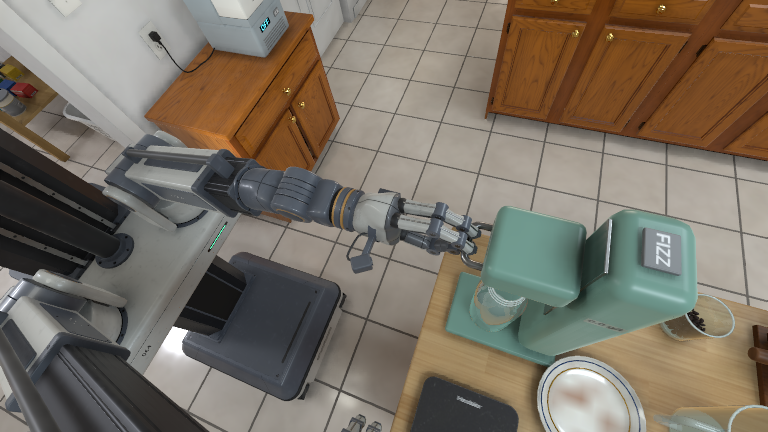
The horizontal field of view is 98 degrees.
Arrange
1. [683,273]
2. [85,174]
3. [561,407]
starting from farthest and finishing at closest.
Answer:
[85,174], [561,407], [683,273]

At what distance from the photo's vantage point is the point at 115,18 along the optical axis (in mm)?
1145

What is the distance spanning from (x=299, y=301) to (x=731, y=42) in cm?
192.9

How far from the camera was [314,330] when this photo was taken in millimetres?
1354

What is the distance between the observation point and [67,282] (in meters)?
0.610

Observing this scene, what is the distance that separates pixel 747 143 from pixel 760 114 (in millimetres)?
172

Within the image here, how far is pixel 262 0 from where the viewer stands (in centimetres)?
127.7

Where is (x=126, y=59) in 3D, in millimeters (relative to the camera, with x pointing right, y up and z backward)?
(-925, 562, -1210)

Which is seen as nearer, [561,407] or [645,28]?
[561,407]

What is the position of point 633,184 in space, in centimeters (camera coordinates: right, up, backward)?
(128.7, 16.3, -173.7)

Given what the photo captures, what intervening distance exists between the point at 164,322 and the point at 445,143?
165.3cm

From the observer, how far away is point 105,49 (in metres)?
1.141

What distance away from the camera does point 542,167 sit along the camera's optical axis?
184.7 centimetres

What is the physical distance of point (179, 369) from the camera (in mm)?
1564

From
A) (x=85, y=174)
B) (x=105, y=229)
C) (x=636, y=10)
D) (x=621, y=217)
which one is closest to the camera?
(x=621, y=217)

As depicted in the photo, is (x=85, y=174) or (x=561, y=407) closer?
(x=561, y=407)

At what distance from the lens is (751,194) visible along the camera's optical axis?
164.1cm

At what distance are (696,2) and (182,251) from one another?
183.3 centimetres

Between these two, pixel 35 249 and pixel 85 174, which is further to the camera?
pixel 85 174

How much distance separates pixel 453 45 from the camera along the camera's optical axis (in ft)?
7.876

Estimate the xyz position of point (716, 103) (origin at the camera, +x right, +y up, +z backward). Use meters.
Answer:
(1.455, 0.492, -1.473)

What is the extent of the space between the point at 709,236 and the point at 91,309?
2.283m

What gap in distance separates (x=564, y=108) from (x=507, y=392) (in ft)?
5.350
